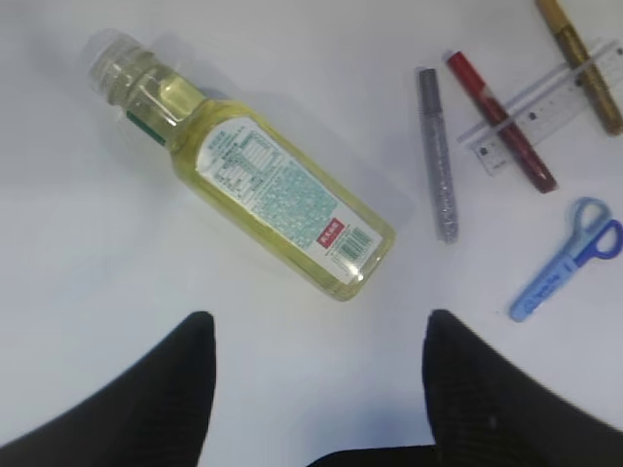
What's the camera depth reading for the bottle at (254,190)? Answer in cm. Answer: It's roughly 27.4 centimetres from the lens.
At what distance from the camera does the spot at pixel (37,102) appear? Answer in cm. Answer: 30.7 centimetres from the camera.
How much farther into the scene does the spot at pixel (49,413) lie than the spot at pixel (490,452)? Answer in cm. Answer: by 22.7 centimetres
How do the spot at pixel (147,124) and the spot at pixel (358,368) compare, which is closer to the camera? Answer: The spot at pixel (147,124) is in front.
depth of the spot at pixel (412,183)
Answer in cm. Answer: Estimated at 36.3 centimetres.
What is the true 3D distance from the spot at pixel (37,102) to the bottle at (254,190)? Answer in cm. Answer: Straight line: 15.6 centimetres.
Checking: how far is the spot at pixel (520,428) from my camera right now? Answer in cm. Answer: Maybe 7.0 centimetres.
